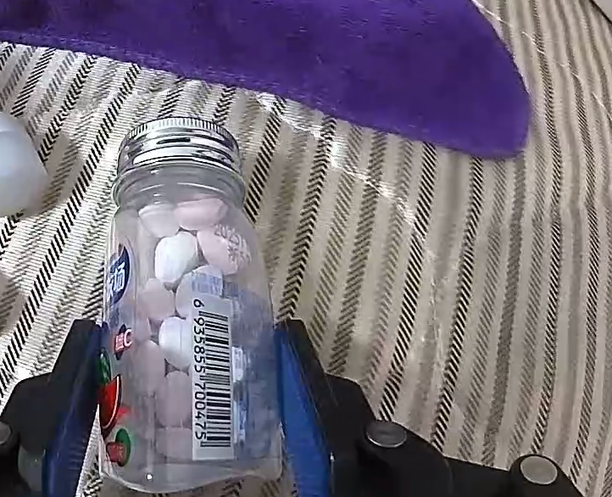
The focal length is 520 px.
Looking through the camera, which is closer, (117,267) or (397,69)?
(117,267)

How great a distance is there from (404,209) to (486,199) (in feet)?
0.09

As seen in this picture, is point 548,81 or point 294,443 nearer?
point 294,443

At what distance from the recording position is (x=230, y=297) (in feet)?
0.32

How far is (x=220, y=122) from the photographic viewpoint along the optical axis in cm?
14.8

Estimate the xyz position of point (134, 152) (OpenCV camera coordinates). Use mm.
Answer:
(-39, -22, 112)

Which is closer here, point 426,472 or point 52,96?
point 426,472

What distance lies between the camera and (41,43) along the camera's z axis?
14.7 centimetres

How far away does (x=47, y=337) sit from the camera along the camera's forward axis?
119 mm

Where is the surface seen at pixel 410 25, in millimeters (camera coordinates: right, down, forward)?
(30, -57, 126)

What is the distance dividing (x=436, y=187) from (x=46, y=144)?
0.383 ft

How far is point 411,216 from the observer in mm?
147

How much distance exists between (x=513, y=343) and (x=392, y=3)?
0.10 m

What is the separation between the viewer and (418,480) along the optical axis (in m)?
0.07

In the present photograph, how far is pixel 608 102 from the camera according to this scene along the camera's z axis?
0.594 feet

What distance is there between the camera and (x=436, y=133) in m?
0.15

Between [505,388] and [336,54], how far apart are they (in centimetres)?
10.2
